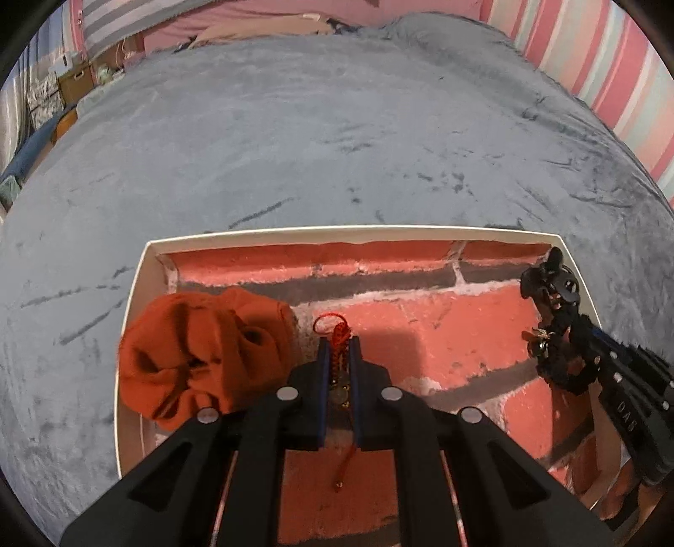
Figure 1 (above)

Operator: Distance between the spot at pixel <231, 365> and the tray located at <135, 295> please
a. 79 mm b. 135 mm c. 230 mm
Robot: a. 79 mm
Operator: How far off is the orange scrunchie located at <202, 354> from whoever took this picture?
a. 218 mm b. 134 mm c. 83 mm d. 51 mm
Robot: c. 83 mm
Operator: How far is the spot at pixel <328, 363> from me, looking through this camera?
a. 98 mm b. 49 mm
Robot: a. 98 mm
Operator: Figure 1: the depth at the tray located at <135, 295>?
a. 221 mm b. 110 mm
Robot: b. 110 mm
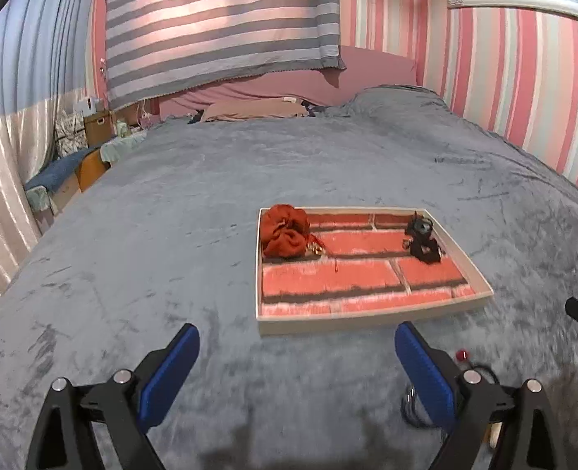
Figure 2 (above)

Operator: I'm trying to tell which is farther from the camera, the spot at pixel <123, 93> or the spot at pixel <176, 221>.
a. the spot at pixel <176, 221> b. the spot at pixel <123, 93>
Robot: b. the spot at pixel <123, 93>
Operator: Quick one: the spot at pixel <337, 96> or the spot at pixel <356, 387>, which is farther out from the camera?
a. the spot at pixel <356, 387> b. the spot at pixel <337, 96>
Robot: b. the spot at pixel <337, 96>
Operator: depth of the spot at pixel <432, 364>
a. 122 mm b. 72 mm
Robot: b. 72 mm
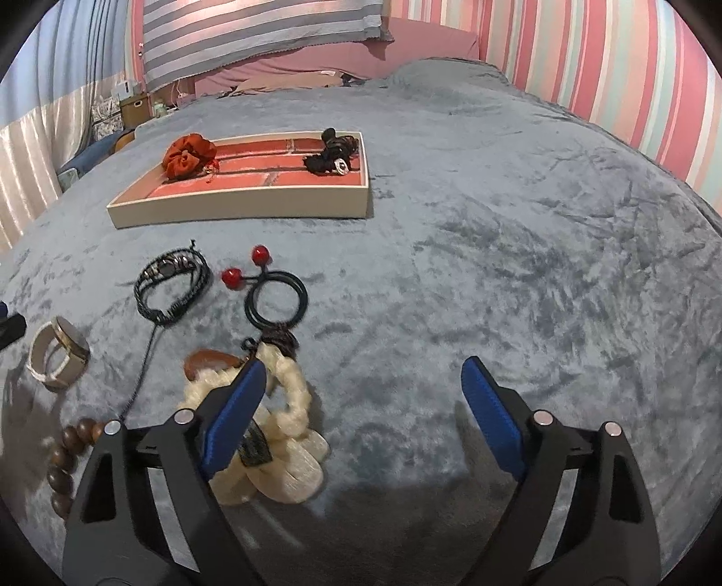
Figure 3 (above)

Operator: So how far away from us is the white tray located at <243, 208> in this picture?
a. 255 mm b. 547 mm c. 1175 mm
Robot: a. 255 mm
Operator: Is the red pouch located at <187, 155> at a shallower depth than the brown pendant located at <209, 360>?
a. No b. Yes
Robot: a. No
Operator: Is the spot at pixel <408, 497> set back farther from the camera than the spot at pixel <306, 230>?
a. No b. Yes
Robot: a. No
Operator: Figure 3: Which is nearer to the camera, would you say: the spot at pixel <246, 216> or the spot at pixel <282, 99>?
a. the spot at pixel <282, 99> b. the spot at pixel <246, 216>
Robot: b. the spot at pixel <246, 216>
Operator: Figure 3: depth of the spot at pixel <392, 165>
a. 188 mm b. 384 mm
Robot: b. 384 mm
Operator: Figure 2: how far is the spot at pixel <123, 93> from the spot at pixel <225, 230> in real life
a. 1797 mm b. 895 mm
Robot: a. 1797 mm
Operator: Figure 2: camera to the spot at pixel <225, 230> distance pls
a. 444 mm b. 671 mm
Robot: a. 444 mm
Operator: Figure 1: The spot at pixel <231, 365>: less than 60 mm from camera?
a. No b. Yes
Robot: a. No
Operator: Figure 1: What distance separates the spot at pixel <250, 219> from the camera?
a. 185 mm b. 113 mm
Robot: a. 185 mm
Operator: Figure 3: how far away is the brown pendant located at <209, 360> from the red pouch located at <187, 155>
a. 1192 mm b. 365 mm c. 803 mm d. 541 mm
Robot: b. 365 mm
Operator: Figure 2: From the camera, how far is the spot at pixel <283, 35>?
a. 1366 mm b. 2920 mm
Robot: a. 1366 mm
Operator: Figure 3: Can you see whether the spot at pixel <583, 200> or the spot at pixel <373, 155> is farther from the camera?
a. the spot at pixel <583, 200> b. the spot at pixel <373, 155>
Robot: b. the spot at pixel <373, 155>
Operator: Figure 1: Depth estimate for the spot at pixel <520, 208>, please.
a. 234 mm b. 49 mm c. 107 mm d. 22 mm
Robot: a. 234 mm
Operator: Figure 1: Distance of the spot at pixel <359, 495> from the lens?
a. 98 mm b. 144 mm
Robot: a. 98 mm
